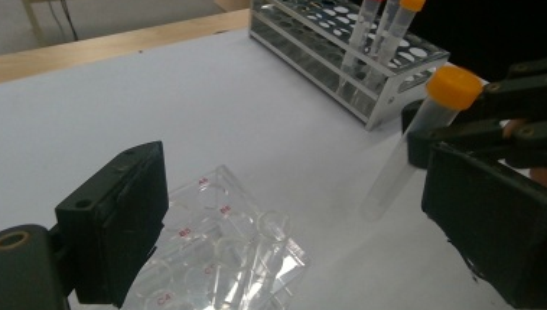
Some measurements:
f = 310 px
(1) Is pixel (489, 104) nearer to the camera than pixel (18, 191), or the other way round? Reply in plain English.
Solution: The closer one is pixel (489, 104).
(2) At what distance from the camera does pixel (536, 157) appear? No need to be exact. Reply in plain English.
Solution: 5 inches or so.
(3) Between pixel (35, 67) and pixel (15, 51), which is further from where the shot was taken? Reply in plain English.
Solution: Pixel (15, 51) is more distant.
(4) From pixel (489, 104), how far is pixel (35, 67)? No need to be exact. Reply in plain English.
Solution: Just about 19 inches.
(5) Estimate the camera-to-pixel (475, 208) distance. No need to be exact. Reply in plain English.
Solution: It's about 3 inches away.
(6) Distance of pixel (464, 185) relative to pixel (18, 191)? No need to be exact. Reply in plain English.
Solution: Estimated: 12 inches.
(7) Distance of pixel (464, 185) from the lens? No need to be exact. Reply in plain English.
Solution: 3 inches, roughly.
